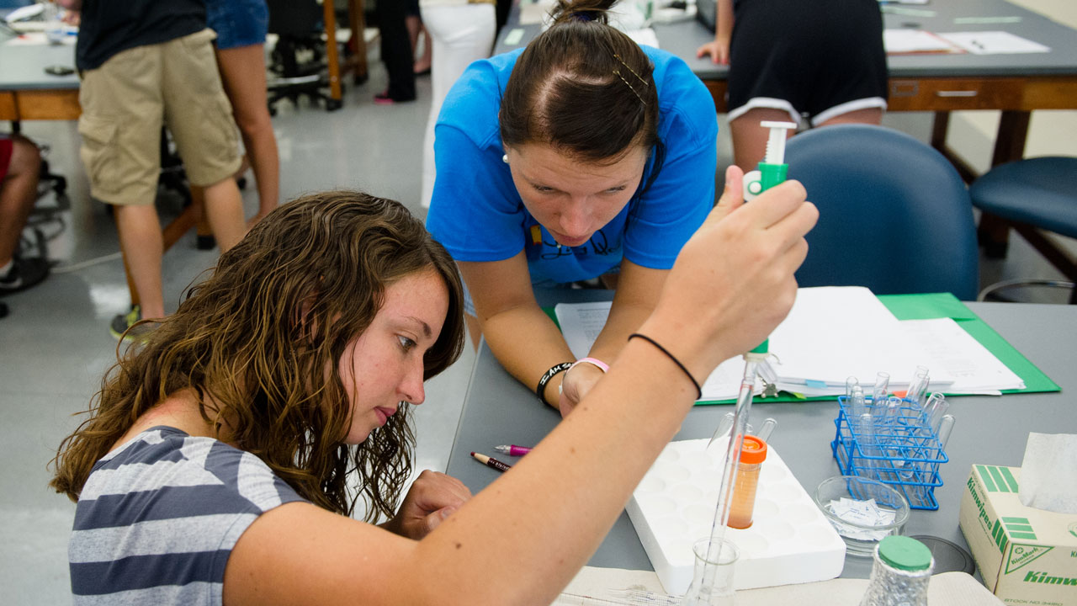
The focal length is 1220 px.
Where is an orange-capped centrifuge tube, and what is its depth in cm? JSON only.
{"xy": [746, 482], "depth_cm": 102.4}
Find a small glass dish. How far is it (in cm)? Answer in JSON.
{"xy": [862, 511], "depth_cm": 108.1}
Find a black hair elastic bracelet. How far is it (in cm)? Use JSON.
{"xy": [672, 358], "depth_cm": 82.6}
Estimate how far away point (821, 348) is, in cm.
132.4
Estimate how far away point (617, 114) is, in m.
1.192
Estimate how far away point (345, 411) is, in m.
1.029
